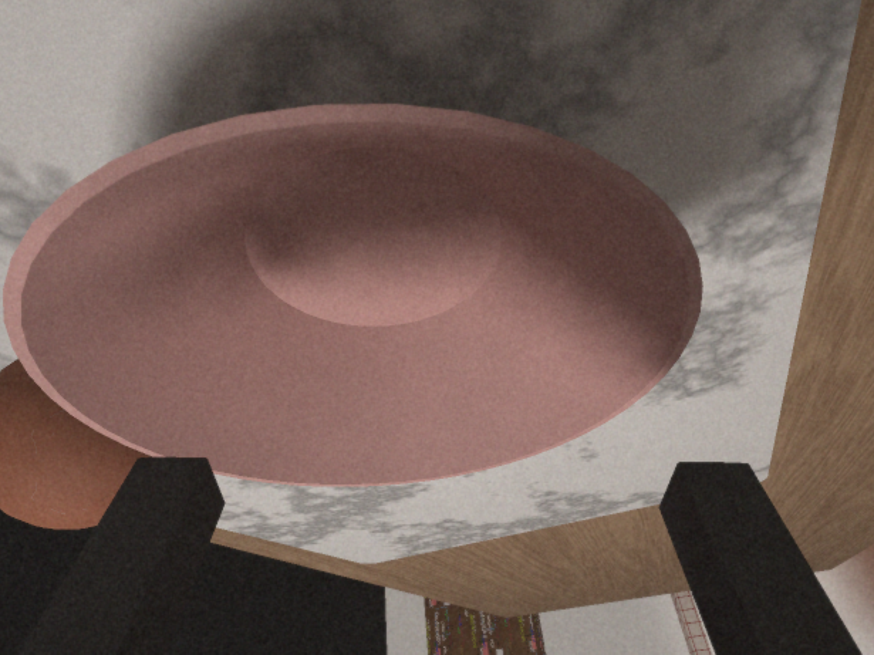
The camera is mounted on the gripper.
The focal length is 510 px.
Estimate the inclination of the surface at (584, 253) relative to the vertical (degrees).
roughly 39°
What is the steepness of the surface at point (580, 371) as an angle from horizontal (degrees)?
roughly 52°
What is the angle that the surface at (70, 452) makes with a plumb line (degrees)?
roughly 38°
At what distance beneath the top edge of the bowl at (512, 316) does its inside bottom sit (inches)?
roughly 1.5 inches
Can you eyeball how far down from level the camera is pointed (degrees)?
roughly 35°
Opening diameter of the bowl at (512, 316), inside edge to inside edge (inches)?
roughly 4.9 inches
